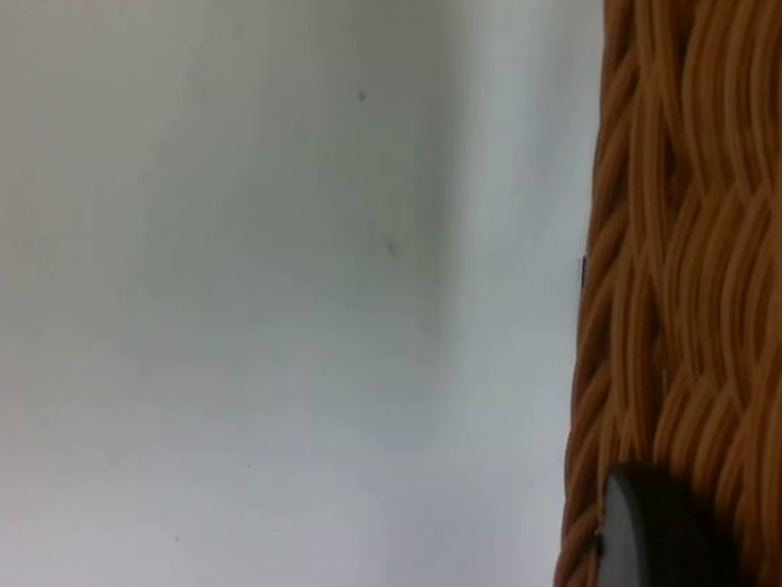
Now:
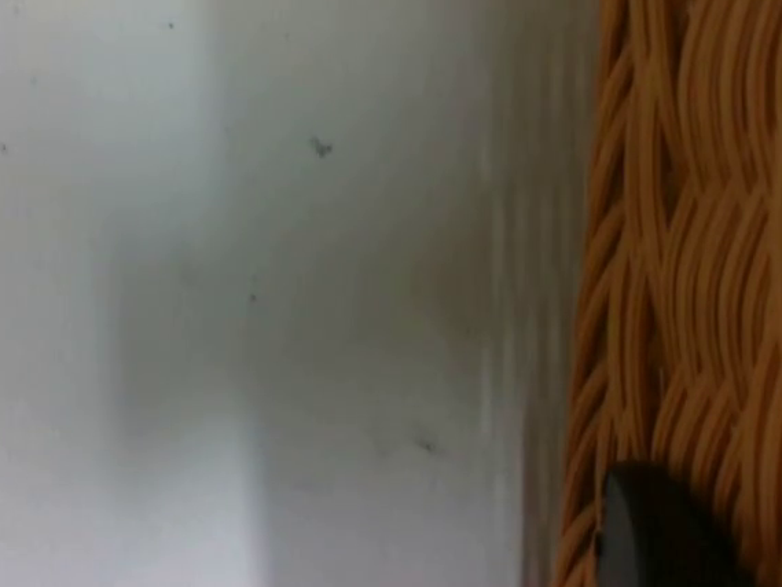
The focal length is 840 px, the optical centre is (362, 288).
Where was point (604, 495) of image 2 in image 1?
on the gripper
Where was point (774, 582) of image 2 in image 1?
on the gripper
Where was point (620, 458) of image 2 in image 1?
on the gripper
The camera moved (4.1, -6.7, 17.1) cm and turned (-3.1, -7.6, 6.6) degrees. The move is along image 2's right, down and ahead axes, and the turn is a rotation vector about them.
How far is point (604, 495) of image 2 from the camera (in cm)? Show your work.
Same point in image 1: it moves with the camera, so can't triangulate
Depth ≈ 12.9 cm
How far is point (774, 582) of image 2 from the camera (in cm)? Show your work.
Same point in image 1: it moves with the camera, so can't triangulate
Depth ≈ 10.4 cm
